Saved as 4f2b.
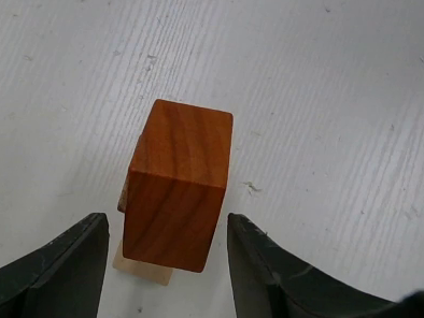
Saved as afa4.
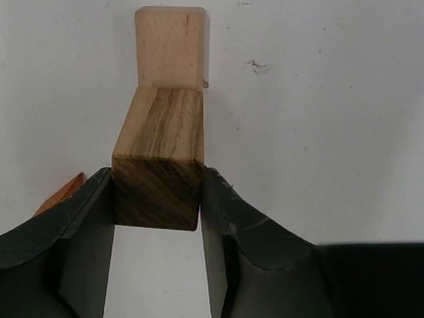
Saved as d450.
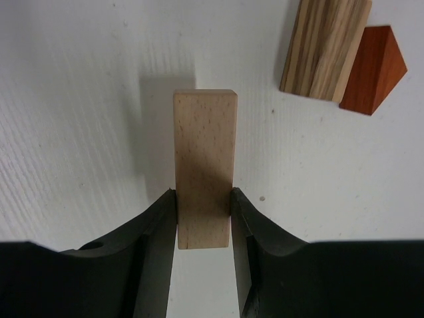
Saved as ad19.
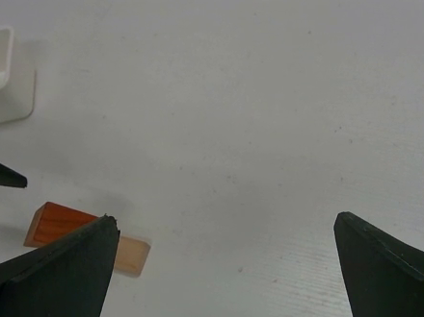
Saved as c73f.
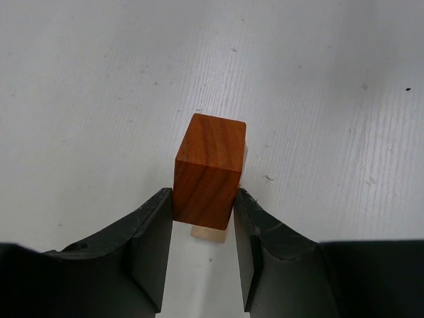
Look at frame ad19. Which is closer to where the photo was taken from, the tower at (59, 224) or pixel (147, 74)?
The tower at (59, 224)
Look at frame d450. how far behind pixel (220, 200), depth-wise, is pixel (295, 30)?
~27 millimetres
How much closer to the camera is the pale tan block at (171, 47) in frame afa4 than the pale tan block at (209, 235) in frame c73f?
68 millimetres
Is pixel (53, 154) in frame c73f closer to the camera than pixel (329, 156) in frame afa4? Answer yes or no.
No
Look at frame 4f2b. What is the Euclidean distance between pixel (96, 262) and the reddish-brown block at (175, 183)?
~38 millimetres
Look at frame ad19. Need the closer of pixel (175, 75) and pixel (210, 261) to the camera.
Pixel (210, 261)
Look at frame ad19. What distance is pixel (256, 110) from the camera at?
~415 millimetres
